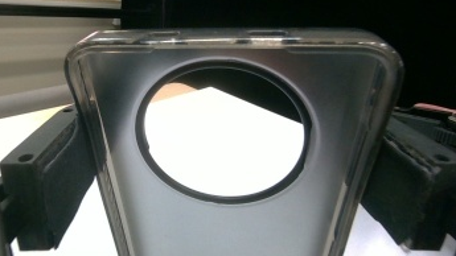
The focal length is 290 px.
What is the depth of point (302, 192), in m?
0.079
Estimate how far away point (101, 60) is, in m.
0.070
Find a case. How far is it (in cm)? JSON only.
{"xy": [319, 75], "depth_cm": 6.7}
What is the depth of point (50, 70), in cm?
157.0
